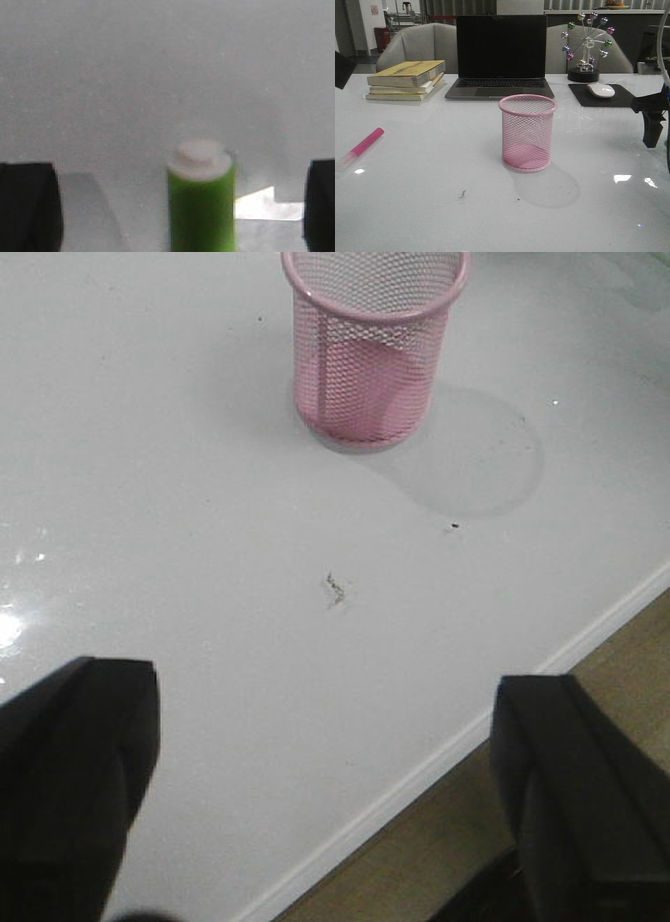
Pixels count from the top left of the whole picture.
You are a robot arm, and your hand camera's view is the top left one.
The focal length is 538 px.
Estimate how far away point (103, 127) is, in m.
0.128
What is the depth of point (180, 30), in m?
0.124
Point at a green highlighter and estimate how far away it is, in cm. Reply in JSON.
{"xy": [201, 245], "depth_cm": 12.7}
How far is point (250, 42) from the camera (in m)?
0.125
